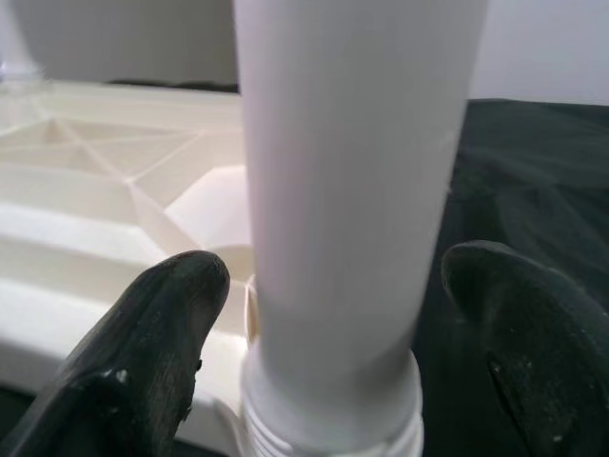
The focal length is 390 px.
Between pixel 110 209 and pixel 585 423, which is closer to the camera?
pixel 585 423

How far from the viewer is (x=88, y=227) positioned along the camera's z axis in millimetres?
236

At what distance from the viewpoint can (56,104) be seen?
41.3cm

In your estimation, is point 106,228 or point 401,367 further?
point 106,228

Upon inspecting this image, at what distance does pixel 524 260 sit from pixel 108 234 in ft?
0.738

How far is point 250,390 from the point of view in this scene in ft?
0.226

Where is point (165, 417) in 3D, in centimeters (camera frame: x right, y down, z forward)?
(-2.4, 3.2, 6.3)

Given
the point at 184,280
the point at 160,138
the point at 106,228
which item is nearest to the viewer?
the point at 184,280

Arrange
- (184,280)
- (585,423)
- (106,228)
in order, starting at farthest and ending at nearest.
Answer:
(106,228) > (184,280) > (585,423)

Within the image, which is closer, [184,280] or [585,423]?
[585,423]

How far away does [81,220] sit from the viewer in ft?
0.792

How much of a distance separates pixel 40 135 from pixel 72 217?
15.0cm

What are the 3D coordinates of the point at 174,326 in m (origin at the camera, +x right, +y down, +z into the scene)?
(-0.024, 0.018, 0.069)

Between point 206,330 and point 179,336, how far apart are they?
0.047 ft

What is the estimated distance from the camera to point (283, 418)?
7.3cm

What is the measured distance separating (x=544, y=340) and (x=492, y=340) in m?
0.012

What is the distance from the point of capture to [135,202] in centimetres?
24.8

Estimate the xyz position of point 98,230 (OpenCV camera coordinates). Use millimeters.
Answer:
(-128, 4, 233)

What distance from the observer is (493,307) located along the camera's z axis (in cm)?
8.3

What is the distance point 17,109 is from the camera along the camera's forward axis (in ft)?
1.324

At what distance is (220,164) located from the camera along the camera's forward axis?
0.327m

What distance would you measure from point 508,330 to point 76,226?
24.5 centimetres
